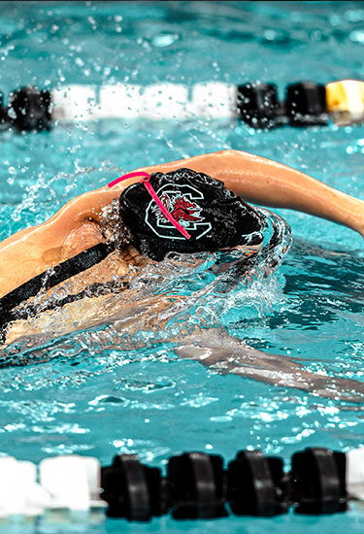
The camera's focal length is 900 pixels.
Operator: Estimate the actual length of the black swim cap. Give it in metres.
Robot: 0.22
